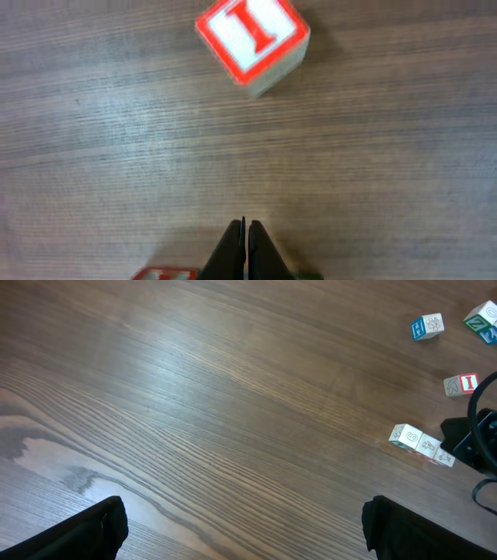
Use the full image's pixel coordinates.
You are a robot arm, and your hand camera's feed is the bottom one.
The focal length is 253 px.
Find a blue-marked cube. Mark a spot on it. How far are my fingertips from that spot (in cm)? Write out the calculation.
Where the fingertips would meet: at (246, 509), depth ≈ 9.5 cm
Blue-marked cube: at (427, 327), depth ≈ 40.0 cm
Forward = object depth - fingertip depth = 40.0 - 9.5 = 30.5 cm
Right of the fingertips ≈ 28.7 cm
Down from the fingertips ≈ -18.4 cm
Straight-line distance = sqrt(forward^2 + right^2 + down^2) = sqrt(30.5^2 + 28.7^2 + (-18.4)^2) = 45.7 cm
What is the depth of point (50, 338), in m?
0.422
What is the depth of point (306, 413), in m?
0.416
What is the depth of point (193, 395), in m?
0.416
